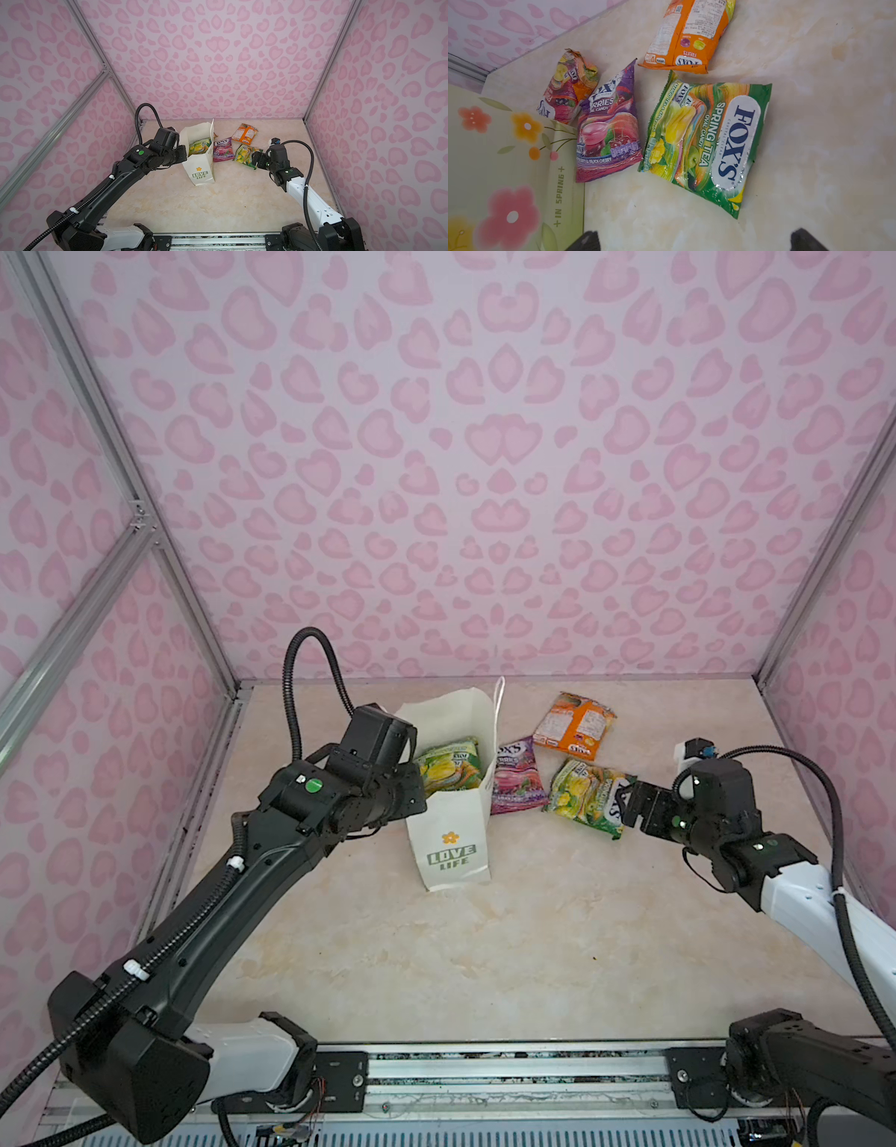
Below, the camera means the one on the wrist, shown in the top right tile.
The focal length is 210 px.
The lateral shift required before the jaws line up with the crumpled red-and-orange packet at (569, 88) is 217 mm left.
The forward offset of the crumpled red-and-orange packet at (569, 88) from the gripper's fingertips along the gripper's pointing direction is 283 mm.
